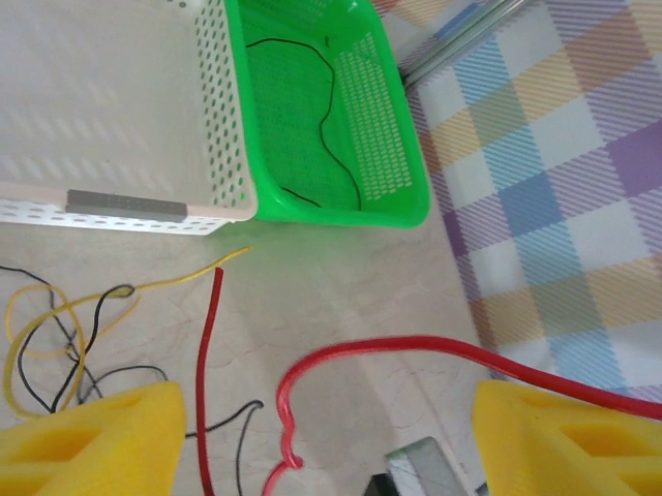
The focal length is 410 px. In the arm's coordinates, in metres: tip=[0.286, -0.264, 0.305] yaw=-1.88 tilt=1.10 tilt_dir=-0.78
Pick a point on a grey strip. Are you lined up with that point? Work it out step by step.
Grey strip: pixel (81, 202)
Where the gripper would land if it went straight down: (62, 437)
Error right in the picture: about -0.039 m, ignoring height (the point only appears right of the landing spot because of the viewpoint)
Error up in the picture: about 0.136 m
Picture right, in the arm's axes = (cos(yaw), sin(yaw)) = (cos(-1.88), sin(-1.88)) = (-0.304, -0.953)
Picture up, in the arm's axes = (-sin(yaw), cos(yaw)) = (0.953, -0.304)
Move = error right * picture right + error up * picture up = -0.039 * (-0.304, -0.953) + 0.136 * (0.953, -0.304) = (0.141, -0.004) m
Goal = tip + move = (0.286, -0.264) + (0.141, -0.004) = (0.427, -0.268) m
Length of the move = sqrt(0.141^2 + (-0.004)^2) = 0.141 m
Lined up (within 0.02 m)? 0.141 >= 0.02, so no
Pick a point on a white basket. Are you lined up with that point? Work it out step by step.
White basket: pixel (122, 111)
Where the gripper would land if it went straight down: (62, 437)
Error right in the picture: about -0.022 m, ignoring height (the point only appears right of the landing spot because of the viewpoint)
Error up in the picture: about 0.284 m
Picture right, in the arm's axes = (cos(yaw), sin(yaw)) = (cos(-1.88), sin(-1.88)) = (-0.304, -0.953)
Picture up, in the arm's axes = (-sin(yaw), cos(yaw)) = (0.953, -0.304)
Move = error right * picture right + error up * picture up = -0.022 * (-0.304, -0.953) + 0.284 * (0.953, -0.304) = (0.277, -0.065) m
Goal = tip + move = (0.286, -0.264) + (0.277, -0.065) = (0.563, -0.329) m
Length of the move = sqrt(0.277^2 + (-0.065)^2) = 0.285 m
Lined up (within 0.02 m)? 0.285 >= 0.02, so no
